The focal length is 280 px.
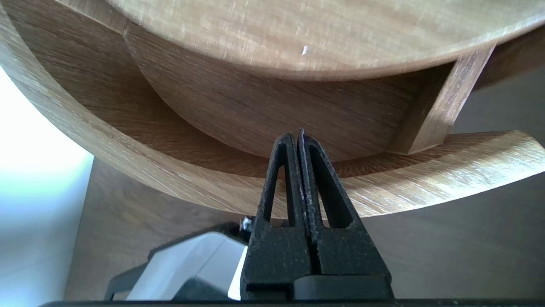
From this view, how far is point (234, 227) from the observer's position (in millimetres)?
488

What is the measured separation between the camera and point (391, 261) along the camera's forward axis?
24.34 inches

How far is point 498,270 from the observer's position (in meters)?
0.57

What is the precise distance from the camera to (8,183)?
60.0 cm

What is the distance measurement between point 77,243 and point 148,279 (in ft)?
1.60

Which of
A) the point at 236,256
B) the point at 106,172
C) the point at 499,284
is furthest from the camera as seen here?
the point at 106,172

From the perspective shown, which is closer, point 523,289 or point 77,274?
point 523,289

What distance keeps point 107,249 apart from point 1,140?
0.39 metres

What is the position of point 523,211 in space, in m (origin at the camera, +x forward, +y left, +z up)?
(0.551, -0.510, -0.117)

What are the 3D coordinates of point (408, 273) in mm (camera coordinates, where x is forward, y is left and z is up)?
(613, -305, -271)

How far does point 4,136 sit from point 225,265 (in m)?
0.55

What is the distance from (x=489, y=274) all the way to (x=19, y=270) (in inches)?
43.33

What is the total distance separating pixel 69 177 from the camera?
0.73 m

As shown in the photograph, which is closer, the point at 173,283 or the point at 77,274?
the point at 173,283

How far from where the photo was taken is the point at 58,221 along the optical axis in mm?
741

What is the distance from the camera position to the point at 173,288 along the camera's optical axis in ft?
1.56

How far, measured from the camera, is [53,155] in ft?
2.21

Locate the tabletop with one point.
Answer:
[298, 34]
